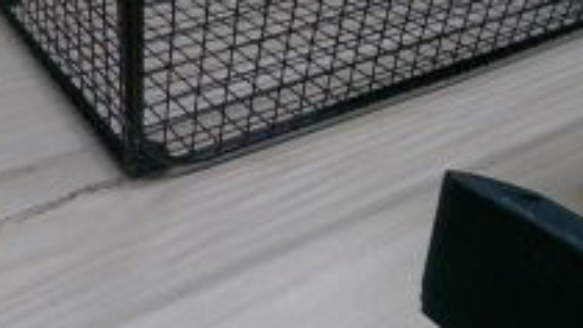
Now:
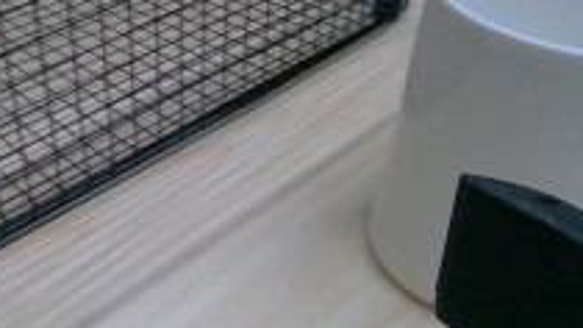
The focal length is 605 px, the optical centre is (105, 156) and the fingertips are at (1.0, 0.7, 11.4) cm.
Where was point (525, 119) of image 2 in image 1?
out of view
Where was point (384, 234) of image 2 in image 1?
out of view
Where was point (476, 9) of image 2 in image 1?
out of view
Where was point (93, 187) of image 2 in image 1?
[298, 127]
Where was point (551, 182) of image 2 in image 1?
out of view
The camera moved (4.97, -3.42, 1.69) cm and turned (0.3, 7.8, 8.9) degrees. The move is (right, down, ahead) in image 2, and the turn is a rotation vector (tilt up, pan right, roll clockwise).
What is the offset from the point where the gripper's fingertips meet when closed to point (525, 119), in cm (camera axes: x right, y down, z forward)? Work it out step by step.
In image 1: out of view, so can't triangulate
Estimated depth ≈ 14.7 cm
Right of the camera = (x - centre x) · depth / focal length = (525 - 105) · 14.7 / 605 = 10.2 cm
Down from the camera = (y - centre y) · depth / focal length = (119 - 156) · 14.7 / 605 = -0.9 cm
Offset = (right, down, depth) - fingertips = (10.2, -0.9, 14.7) - (1.0, 0.7, 11.4) = (9.2, -1.6, 3.3) cm
Between the fingers? no
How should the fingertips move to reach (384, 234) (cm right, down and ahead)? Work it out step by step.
In image 1: out of view, so can't triangulate
Estimated depth ≈ 20.7 cm
Right of the camera = (x - centre x) · depth / focal length = (384 - 105) · 20.7 / 605 = 9.5 cm
Down from the camera = (y - centre y) · depth / focal length = (234 - 156) · 20.7 / 605 = 2.7 cm
Offset = (right, down, depth) - fingertips = (9.5, 2.7, 20.7) - (1.0, 0.7, 11.4) = (8.5, 2.0, 9.3) cm
Between the fingers? no
